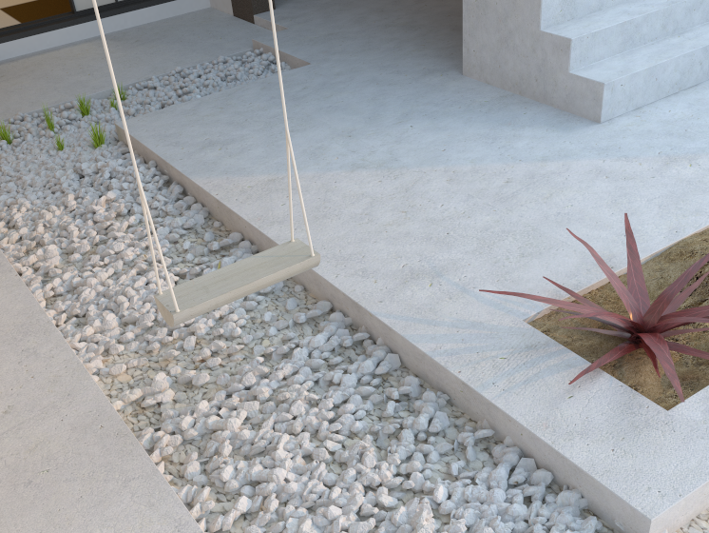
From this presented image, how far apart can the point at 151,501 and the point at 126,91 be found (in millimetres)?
3326

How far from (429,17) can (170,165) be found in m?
2.35

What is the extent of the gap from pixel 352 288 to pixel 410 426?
2.08ft

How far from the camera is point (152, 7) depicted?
6.12m

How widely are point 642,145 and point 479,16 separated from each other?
44.6 inches

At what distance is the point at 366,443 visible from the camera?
231 cm

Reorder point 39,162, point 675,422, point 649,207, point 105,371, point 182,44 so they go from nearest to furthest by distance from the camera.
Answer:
point 675,422
point 105,371
point 649,207
point 39,162
point 182,44

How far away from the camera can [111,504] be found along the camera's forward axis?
2.14 meters

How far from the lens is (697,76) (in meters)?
4.10

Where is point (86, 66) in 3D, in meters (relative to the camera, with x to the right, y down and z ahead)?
(-1.70, -1.26, 5.40)

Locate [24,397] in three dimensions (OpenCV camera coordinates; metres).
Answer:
(-1.03, 0.40, 2.56)

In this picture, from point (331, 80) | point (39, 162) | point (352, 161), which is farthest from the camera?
point (331, 80)

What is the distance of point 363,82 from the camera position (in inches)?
179

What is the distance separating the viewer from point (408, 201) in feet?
11.0

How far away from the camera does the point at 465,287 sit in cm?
278

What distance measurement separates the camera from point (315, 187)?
351 cm

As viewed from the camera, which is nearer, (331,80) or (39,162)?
(39,162)

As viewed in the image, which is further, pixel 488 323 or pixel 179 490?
pixel 488 323

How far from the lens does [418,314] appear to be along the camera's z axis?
267 cm

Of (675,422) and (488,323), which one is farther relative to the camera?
(488,323)

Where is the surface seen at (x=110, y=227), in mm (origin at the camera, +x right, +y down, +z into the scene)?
(-1021, -164, 3521)

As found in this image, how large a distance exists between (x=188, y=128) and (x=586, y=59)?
1.90m

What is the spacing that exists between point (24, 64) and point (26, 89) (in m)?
0.55
